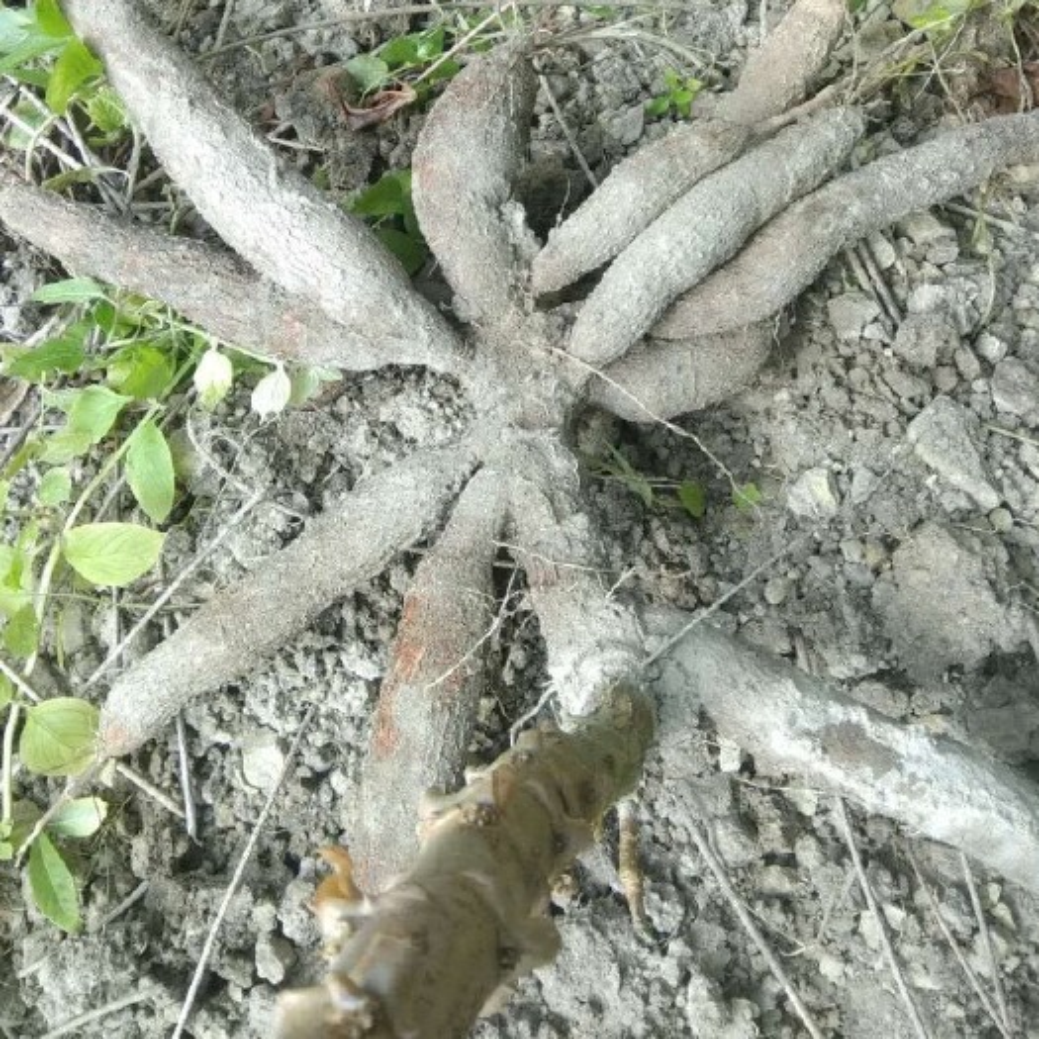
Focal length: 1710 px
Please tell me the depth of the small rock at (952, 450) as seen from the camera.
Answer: approx. 827 mm
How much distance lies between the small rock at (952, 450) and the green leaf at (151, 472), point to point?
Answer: approx. 388 mm
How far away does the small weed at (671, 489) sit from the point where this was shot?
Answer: approx. 856 mm
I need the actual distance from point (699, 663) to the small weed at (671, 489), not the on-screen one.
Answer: approx. 128 mm
